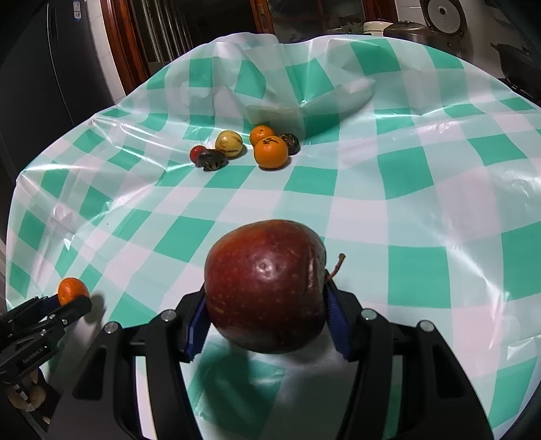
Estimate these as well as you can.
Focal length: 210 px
**Can you tell how far the dark red apple at (265,284) is from the camera? Use centimeters. Format: JSON**
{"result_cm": 7.5}

**Which one is less deep in the scene, the surface at (259,327) or the surface at (320,178)? Format: JSON**
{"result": "surface at (259,327)"}

**Where along the depth axis is the surface at (334,299), counting from the camera? Use centimeters. Format: JSON**
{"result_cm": 8.7}

**Need to know the nearer one: the surface at (247,260) or the surface at (203,105). Format: JSON**
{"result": "surface at (247,260)"}

**From this vantage point, how far off is the surface at (184,63)? Use centimeters. Format: JSON**
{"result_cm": 26.7}

**Estimate depth: the surface at (311,277). Use centimeters. Format: JSON**
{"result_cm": 8.1}

